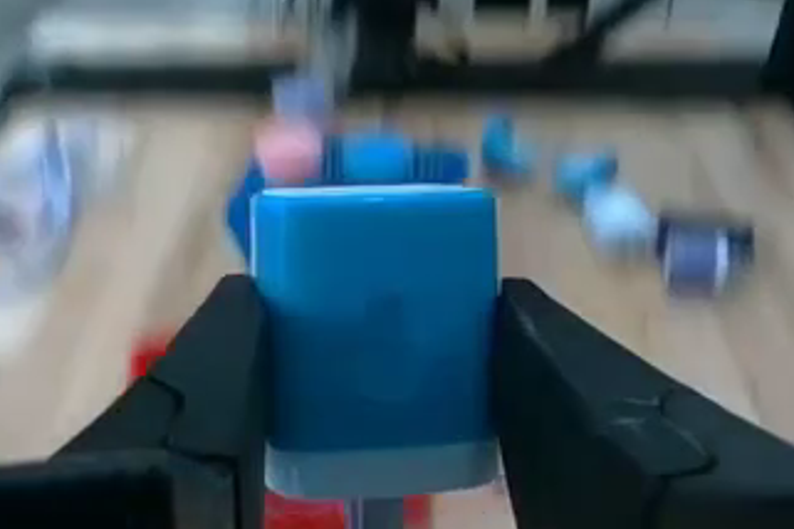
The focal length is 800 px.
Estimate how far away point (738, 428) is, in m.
0.067
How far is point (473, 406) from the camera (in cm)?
9.6
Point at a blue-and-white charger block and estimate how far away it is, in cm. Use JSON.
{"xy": [377, 255], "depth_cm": 9.5}
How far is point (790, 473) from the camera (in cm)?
6.0
